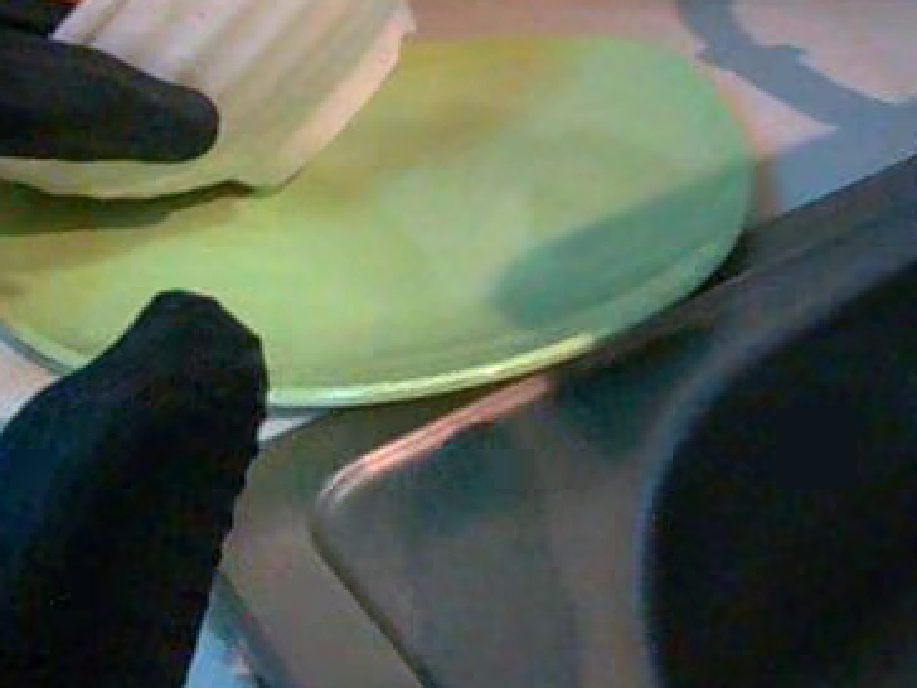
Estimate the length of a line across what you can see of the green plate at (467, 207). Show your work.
True size ~ 21.1 cm
Edge pixels: (21, 346), (736, 125)
Size in pixels = sqrt((736 - 21)**2 + (346 - 125)**2) = 748 px
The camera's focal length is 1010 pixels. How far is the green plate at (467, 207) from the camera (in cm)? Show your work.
Depth = focal length * true size / size in pixels = 1010 * 21.1 / 748 = 28.5 cm
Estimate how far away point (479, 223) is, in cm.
28.0
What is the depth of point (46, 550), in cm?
6.4
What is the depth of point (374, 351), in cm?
23.0
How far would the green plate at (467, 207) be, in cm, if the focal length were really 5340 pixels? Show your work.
Depth = focal length * true size / size in pixels = 5340 * 21.1 / 748 = 150.6 cm
